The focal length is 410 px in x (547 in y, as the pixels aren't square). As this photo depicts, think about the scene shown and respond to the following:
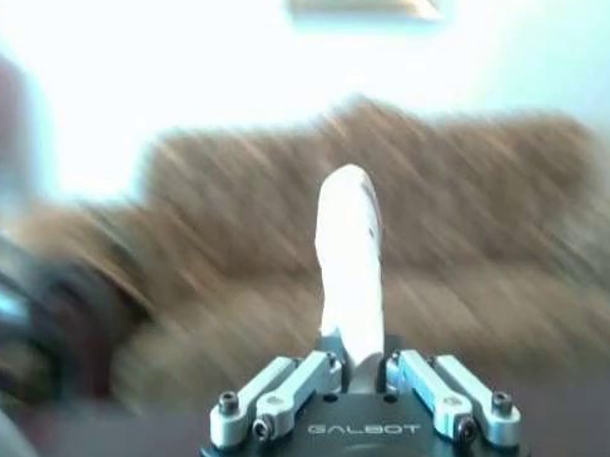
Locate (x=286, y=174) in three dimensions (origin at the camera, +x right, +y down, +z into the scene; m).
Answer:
(-0.060, -0.139, 1.394)

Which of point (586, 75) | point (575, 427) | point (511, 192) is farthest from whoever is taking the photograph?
point (586, 75)

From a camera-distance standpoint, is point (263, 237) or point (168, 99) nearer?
point (263, 237)

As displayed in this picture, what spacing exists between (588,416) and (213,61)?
1.471 meters

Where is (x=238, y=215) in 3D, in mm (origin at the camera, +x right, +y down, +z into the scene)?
(-217, -33, 1373)

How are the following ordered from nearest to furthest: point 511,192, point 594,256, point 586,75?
point 594,256, point 511,192, point 586,75

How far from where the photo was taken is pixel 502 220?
1342mm

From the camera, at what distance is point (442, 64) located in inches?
61.30

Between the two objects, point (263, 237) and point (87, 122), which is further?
point (87, 122)

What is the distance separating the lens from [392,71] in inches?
61.73

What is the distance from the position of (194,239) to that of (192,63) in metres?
0.652

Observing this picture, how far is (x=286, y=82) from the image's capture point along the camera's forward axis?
158.7 cm

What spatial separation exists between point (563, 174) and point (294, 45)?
1.032m

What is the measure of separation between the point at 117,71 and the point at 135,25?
0.509ft

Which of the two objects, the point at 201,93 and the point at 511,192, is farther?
the point at 201,93

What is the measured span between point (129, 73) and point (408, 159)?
110.9 centimetres

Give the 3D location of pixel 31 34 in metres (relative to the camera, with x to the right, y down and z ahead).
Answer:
(-1.056, -0.567, 1.626)

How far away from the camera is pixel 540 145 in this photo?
135.0cm

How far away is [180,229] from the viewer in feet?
3.887

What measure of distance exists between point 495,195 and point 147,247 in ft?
3.595

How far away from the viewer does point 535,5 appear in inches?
60.04

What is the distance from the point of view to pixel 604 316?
95.8cm

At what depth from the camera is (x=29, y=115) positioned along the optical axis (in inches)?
62.70
